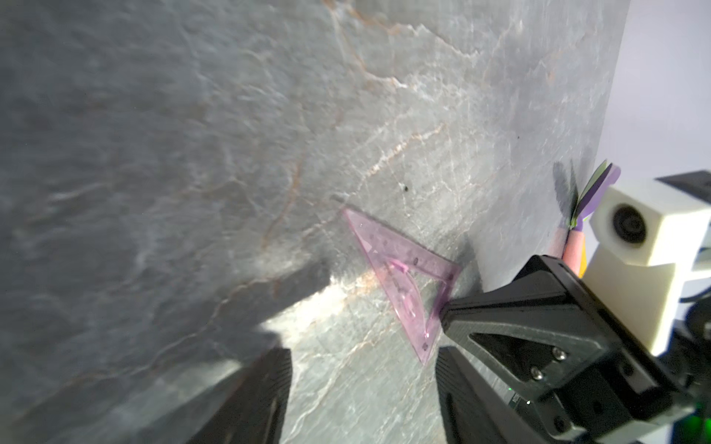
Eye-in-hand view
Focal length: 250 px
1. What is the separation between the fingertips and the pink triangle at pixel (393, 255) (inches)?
2.0 in
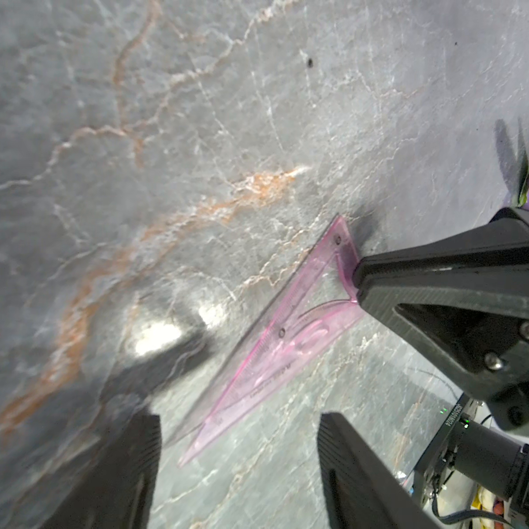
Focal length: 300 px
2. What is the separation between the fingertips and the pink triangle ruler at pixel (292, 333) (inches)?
2.0 in
